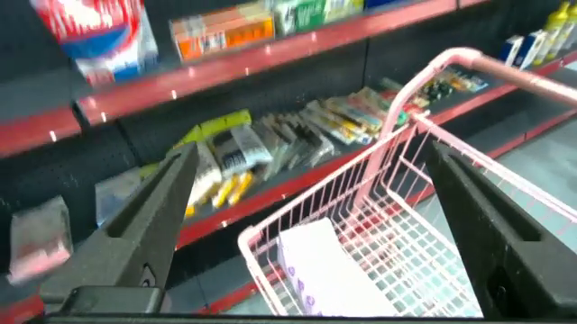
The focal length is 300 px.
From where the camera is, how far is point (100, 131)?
2.661 feet

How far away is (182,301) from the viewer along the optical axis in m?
1.07

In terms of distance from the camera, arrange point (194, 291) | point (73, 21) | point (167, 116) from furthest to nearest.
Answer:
point (194, 291) > point (167, 116) > point (73, 21)

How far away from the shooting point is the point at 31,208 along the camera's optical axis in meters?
0.84

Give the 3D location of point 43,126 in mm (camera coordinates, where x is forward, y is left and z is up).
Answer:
(474, 396, 62)

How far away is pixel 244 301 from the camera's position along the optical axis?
3.719 ft

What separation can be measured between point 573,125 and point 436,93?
3.686ft

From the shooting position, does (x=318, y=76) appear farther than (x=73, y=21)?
Yes

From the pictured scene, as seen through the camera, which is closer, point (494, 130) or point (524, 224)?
point (524, 224)

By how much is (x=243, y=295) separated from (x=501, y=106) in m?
1.60

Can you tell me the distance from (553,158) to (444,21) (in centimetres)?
94.7

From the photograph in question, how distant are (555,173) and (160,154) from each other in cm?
178.4

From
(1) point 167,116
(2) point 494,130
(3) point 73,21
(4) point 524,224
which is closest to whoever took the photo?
(4) point 524,224

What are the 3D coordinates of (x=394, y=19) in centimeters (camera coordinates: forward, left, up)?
(68.1, -25.0, 34.0)

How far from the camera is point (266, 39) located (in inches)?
23.02

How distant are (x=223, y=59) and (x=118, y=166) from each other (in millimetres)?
567

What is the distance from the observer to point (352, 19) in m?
0.65

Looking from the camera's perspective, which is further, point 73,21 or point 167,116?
point 167,116

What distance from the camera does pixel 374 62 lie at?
1.14m

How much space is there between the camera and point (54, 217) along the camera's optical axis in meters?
0.80

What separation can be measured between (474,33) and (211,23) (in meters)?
1.29

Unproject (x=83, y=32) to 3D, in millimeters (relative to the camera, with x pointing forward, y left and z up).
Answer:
(457, 320, 208)

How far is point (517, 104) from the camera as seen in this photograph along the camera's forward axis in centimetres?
156.4
